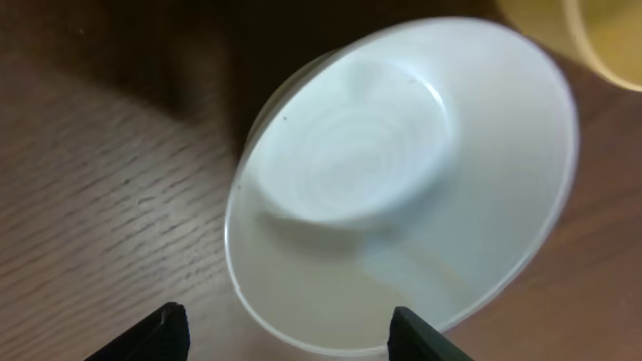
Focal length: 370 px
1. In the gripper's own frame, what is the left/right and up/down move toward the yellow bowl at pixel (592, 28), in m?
The in-plane displacement from the gripper axis to the yellow bowl at pixel (592, 28) amounts to 0.124 meters right and 0.073 meters up.
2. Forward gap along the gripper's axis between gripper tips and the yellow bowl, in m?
The yellow bowl is 0.091 meters ahead.
